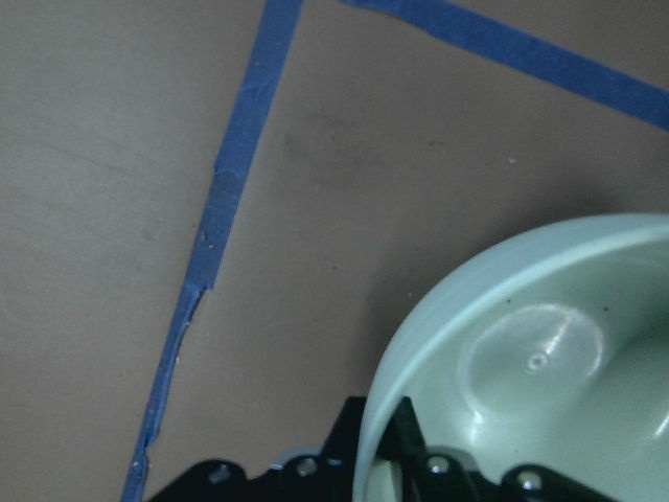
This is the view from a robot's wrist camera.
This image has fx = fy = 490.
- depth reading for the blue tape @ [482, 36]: 140 mm
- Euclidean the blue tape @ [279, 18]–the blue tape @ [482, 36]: 58 mm
